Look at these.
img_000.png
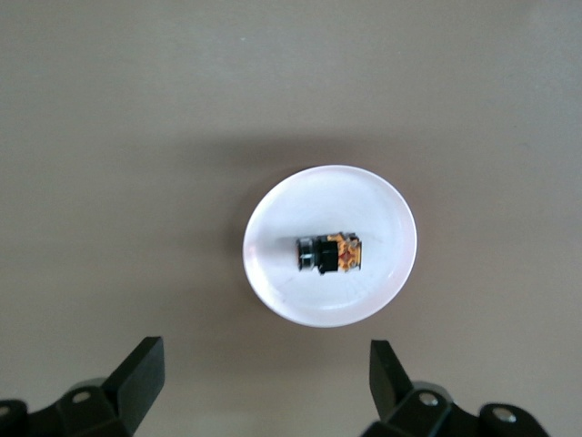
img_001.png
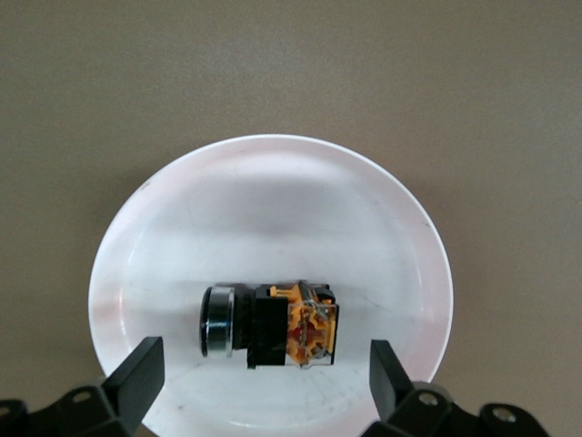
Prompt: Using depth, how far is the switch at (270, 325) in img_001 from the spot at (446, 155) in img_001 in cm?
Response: 12.8

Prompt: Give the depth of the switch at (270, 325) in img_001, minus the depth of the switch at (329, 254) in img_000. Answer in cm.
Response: -19.2

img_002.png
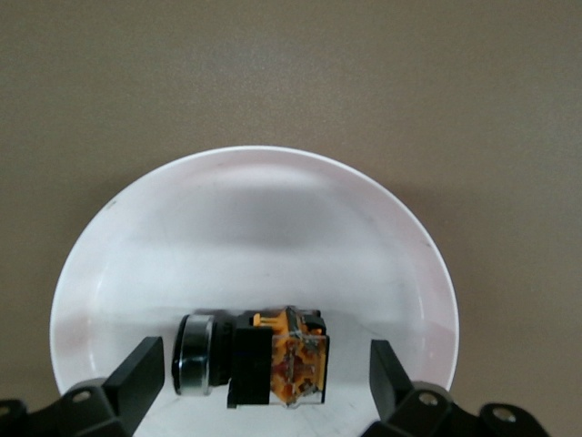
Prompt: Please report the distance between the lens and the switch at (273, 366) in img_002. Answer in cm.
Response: 15.2

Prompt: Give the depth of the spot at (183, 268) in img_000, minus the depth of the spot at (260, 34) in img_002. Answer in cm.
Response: 23.3

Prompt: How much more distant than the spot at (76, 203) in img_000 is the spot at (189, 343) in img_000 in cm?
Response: 5.8

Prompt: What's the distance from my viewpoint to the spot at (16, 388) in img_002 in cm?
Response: 17.9

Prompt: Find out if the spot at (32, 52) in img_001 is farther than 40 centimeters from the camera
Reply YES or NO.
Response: NO

